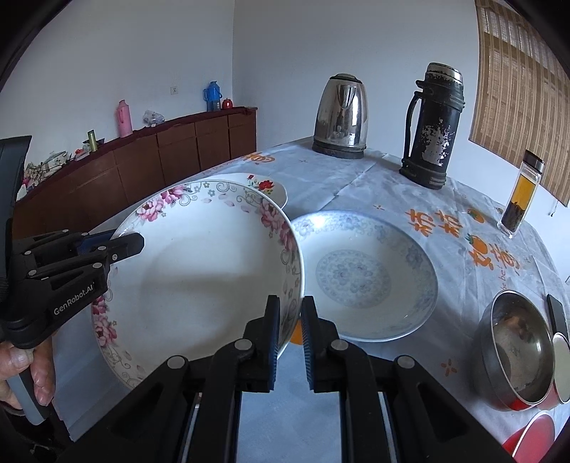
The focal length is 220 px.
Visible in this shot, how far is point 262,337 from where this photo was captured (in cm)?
8.2

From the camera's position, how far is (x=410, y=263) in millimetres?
221

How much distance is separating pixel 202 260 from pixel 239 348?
0.115 meters

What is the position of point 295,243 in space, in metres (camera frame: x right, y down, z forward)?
(0.005, -0.001, 0.140)

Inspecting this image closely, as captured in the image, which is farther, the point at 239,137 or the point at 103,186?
the point at 239,137

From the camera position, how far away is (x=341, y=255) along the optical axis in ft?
0.808

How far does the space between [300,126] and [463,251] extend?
6.771ft

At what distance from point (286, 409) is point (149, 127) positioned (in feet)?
7.283

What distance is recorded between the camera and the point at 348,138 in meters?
0.534

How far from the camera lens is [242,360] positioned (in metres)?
0.069

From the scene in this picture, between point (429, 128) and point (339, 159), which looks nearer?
point (429, 128)

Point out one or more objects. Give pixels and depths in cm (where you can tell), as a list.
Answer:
- blue-patterned plate (363, 274): 22.5 cm
- pink-flowered plate (199, 270): 16.8 cm
- steel bowl (516, 349)

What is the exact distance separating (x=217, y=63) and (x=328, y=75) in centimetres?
137.3

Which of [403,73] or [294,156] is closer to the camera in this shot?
[294,156]

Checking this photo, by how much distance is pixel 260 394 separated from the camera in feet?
0.438

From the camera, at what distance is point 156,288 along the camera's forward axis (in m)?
0.156

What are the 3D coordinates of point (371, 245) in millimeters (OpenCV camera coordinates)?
(104, 1, 256)

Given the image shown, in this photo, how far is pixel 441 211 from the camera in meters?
0.363
